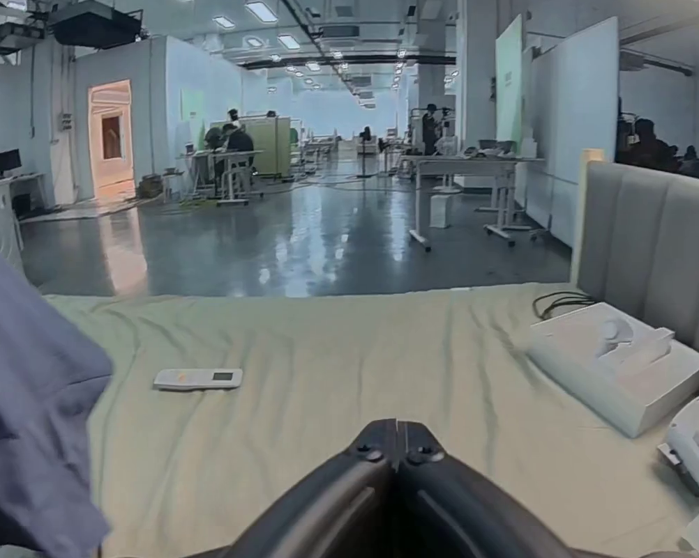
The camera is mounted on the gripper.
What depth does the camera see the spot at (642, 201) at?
around 0.67m

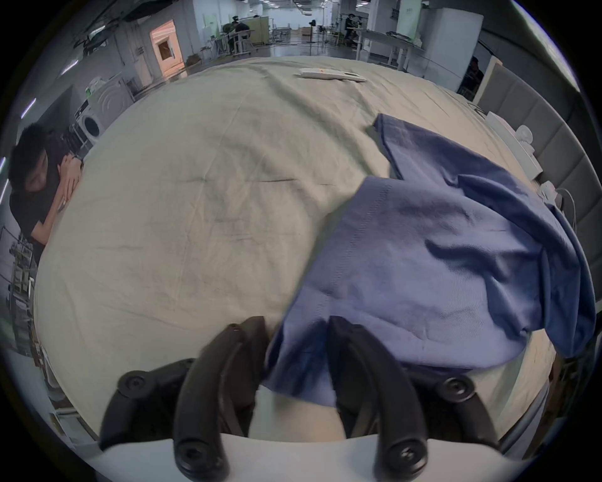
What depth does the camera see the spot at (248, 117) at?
around 0.20m

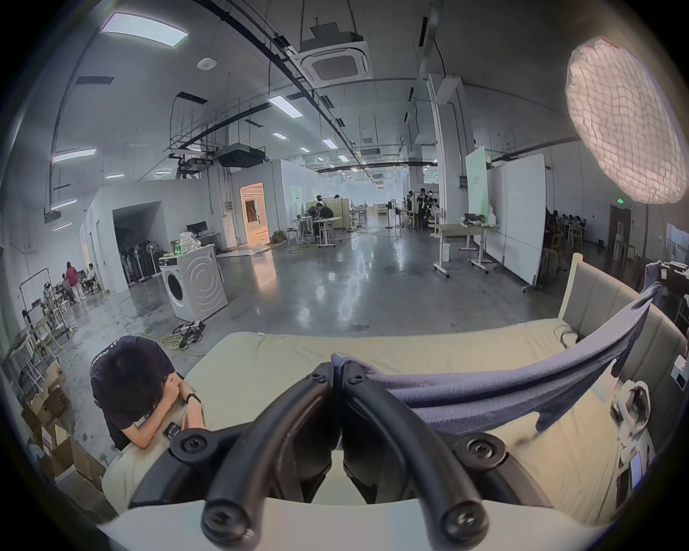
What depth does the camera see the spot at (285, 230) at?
around 6.61m

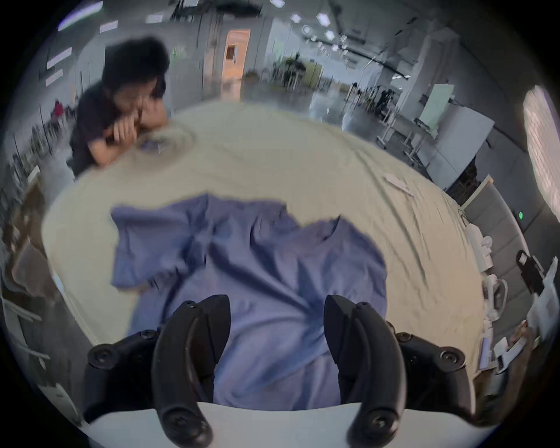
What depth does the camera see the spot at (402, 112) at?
around 3.49m

